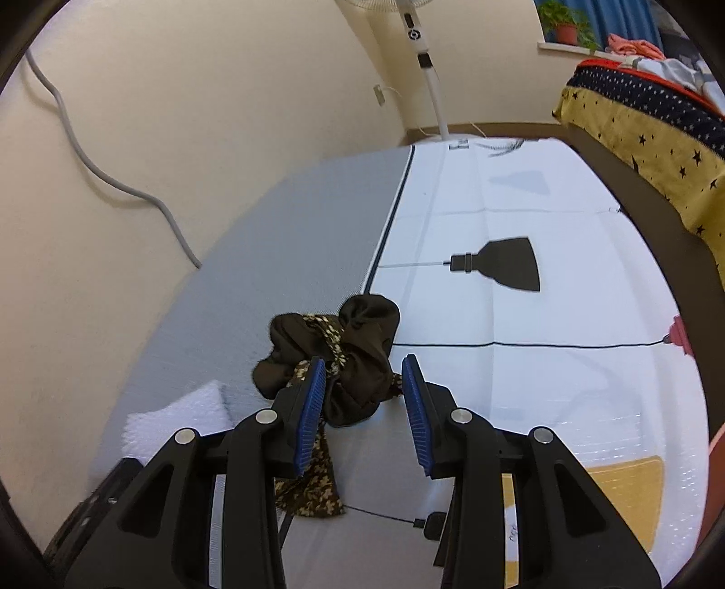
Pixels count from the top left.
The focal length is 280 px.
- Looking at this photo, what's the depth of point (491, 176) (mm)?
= 255
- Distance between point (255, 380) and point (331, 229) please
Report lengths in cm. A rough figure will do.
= 18
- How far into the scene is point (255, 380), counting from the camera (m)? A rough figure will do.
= 0.14
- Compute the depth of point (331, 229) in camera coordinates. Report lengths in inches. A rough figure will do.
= 11
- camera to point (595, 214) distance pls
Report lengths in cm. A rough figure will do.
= 17
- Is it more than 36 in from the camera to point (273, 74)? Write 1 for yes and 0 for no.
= 0
